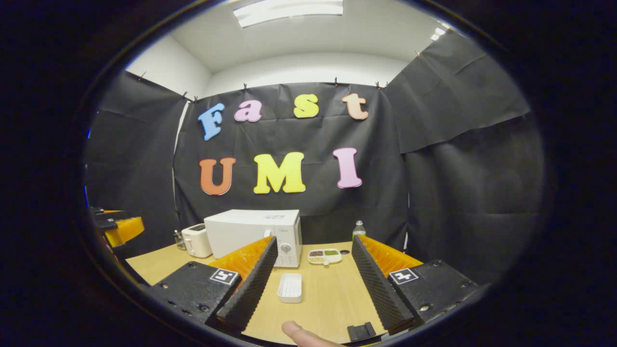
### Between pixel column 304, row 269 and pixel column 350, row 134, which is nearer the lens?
Pixel column 304, row 269.

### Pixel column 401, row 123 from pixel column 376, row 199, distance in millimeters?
641 millimeters.

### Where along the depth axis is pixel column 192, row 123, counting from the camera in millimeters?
957 millimeters.

